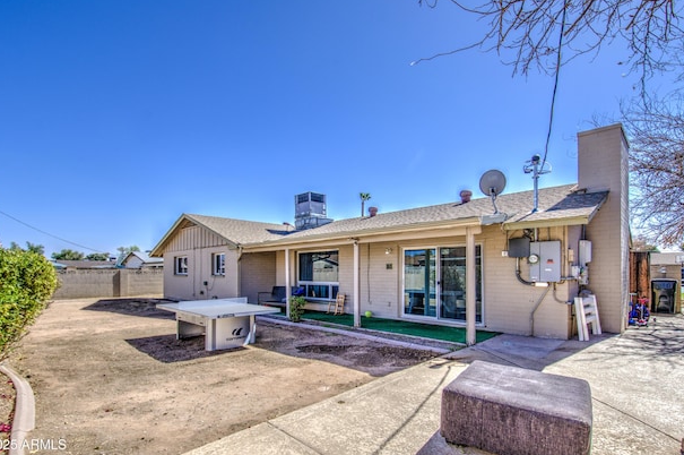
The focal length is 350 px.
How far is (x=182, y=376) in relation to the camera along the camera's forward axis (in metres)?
5.19

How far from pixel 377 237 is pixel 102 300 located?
16501 mm

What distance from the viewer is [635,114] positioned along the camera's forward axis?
7.84 meters

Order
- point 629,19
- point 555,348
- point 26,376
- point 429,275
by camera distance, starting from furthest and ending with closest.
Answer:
point 429,275
point 555,348
point 26,376
point 629,19

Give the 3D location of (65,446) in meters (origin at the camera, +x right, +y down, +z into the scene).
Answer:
(-2.36, 1.87, 3.05)

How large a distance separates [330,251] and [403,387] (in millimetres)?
7486

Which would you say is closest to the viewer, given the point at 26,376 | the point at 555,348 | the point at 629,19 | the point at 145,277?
the point at 629,19

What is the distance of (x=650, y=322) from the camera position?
9530 mm

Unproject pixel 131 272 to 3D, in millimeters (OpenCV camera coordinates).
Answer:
(-12335, 2627, 20882)

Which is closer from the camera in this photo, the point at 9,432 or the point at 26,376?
the point at 9,432

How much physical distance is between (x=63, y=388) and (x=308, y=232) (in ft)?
29.5

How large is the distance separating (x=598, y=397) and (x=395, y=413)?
2.40 m

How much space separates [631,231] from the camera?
991cm

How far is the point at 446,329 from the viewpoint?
816 cm

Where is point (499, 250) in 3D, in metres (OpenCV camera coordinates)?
(3.61, 0.53, 8.01)

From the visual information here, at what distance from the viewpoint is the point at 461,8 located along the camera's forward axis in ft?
7.83

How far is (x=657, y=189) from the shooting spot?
807cm

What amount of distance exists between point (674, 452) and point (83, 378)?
6.76 m

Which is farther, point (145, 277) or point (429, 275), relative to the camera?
point (145, 277)

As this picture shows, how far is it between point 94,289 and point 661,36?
24.1m

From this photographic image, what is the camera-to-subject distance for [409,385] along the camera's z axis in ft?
14.5

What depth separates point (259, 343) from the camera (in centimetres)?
740

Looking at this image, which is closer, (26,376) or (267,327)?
(26,376)
